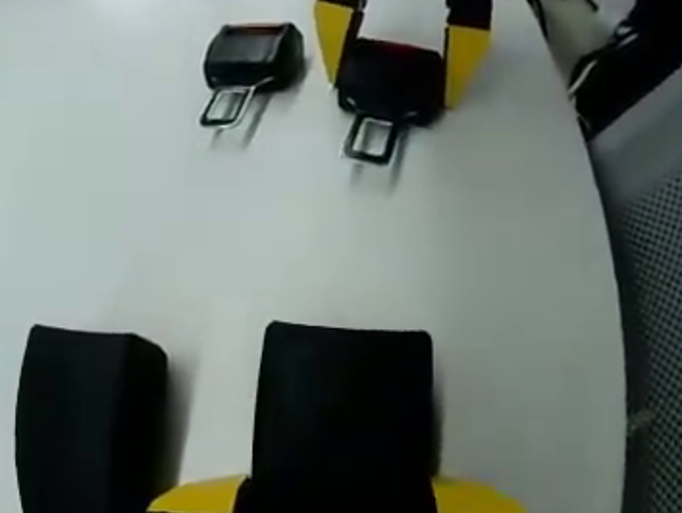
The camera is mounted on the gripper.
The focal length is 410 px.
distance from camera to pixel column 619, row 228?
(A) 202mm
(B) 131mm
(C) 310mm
A
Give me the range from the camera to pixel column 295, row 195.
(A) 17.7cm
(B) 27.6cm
A
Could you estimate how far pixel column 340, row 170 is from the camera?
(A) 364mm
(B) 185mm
B
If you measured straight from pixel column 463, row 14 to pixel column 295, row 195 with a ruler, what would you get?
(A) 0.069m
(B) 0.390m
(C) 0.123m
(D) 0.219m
C
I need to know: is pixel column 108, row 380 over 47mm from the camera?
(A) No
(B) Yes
B
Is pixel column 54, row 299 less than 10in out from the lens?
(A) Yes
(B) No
A
